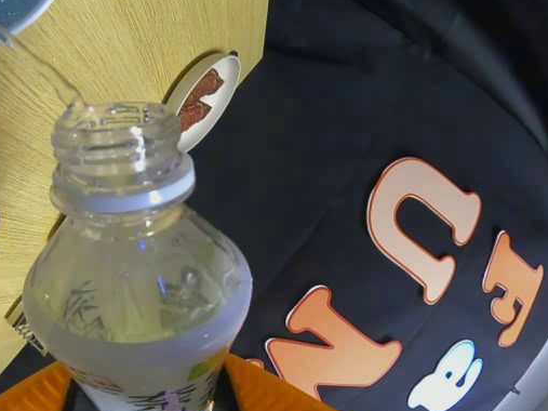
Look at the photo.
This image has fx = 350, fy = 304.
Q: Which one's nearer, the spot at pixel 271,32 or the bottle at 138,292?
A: bottle at 138,292
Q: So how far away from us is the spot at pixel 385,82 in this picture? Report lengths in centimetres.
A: 84.7
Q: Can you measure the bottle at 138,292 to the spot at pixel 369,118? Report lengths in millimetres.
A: 820
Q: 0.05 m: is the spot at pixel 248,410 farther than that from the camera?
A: Yes
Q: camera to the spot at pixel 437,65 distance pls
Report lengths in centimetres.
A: 91.3
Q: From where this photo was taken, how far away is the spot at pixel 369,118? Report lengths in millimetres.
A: 807
